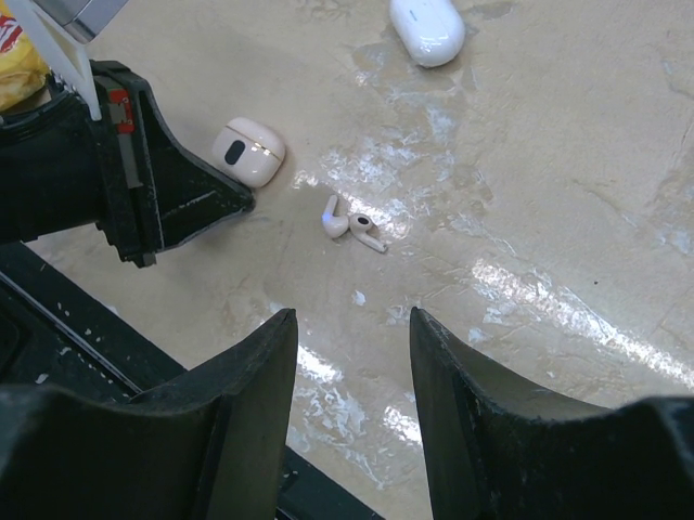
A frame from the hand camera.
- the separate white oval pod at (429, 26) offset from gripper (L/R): 5.0 centimeters right
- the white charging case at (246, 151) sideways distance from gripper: 7.6 centimeters left
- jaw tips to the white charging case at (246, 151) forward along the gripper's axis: 17.3 centimeters
